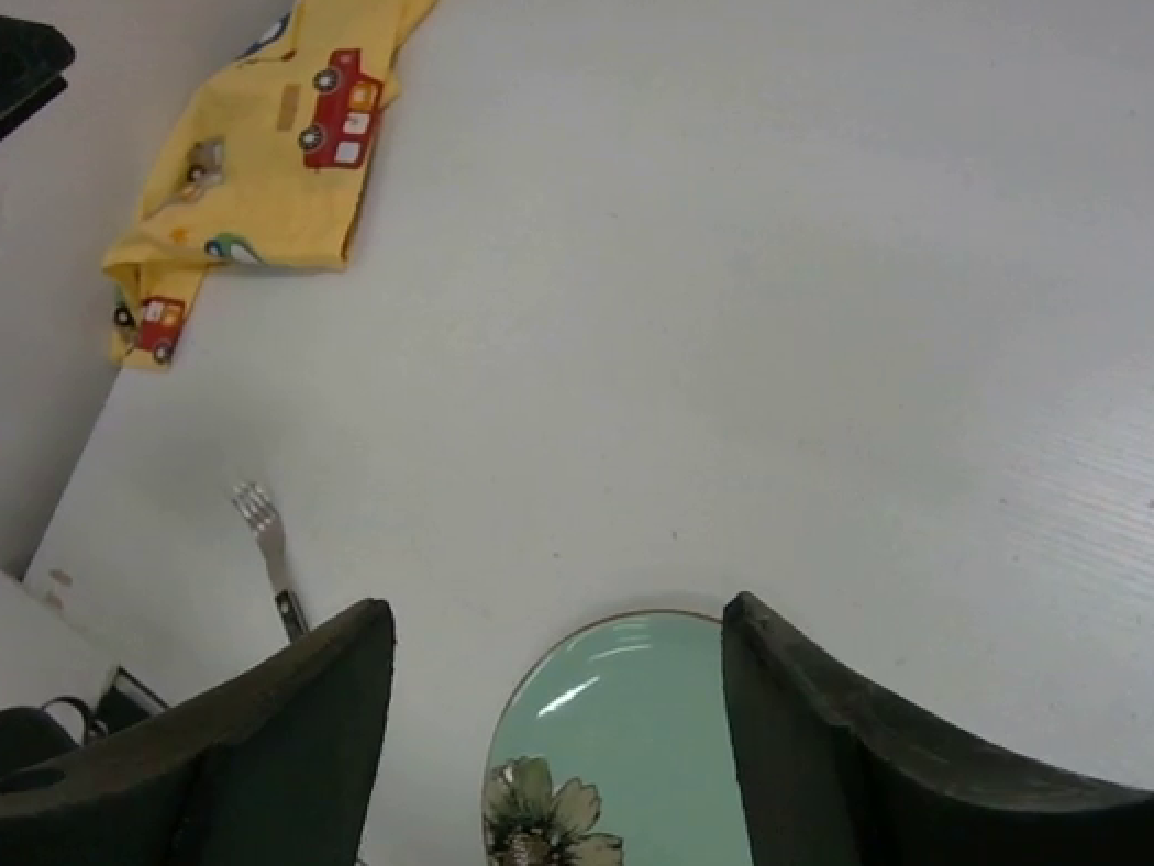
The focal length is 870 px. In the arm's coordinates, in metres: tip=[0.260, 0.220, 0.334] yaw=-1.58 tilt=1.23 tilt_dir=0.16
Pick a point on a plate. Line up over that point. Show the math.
Plate: at (618, 860)
Where the gripper would land: (862, 720)
Offset right in the image: about -0.128 m
Offset up in the image: about -0.064 m
Image right, in the arm's axes = (cos(yaw), sin(yaw)) = (cos(-1.58), sin(-1.58)) = (-0.009, -1.000)
Image up, in the arm's axes = (-sin(yaw), cos(yaw)) = (1.000, -0.009)
Move = offset right * image right + offset up * image up = -0.128 * (-0.009, -1.000) + (-0.064) * (1.000, -0.009) = (-0.063, 0.129) m
Target = tip + move = (0.260, 0.220) + (-0.063, 0.129) = (0.197, 0.349) m
Length of the move = sqrt((-0.063)^2 + 0.129^2) = 0.144 m
Lined up already (within 0.02 m)? 0.144 >= 0.02, so no
